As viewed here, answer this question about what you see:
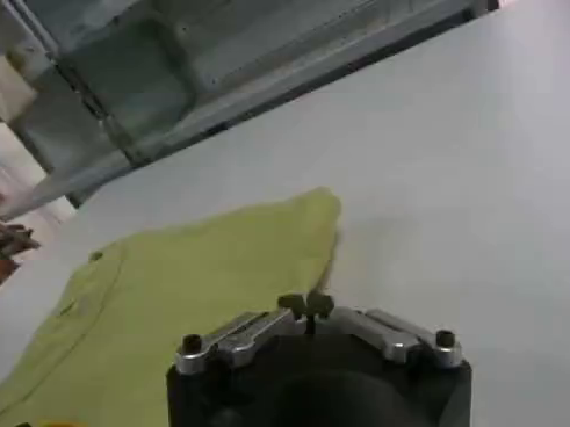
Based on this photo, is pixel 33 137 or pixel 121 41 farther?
pixel 33 137

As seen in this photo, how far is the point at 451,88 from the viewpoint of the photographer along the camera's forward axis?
34.9 cm

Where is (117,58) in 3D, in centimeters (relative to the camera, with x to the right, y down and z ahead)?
(-49.1, -45.5, 114.9)

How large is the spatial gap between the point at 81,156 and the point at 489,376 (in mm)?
1937

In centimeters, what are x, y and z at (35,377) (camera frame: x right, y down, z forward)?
(-20.4, 13.4, 31.5)

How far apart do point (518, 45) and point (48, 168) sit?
2021 millimetres

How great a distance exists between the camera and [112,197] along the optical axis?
0.667 meters

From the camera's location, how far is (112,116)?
1078mm

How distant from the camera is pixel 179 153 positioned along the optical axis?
0.665m

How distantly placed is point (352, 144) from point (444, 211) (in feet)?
0.488

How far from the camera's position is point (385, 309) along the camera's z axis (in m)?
0.199

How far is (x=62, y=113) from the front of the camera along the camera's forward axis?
65.81 inches

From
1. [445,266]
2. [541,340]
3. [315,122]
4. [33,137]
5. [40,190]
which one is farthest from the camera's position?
[33,137]

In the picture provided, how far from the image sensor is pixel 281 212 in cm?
31.4

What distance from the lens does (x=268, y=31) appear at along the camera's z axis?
1.286m

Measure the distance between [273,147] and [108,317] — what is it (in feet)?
0.819

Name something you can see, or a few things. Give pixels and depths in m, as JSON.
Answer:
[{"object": "folded shirt", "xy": [177, 313], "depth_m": 0.287}]

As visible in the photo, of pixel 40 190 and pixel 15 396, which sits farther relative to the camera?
pixel 40 190
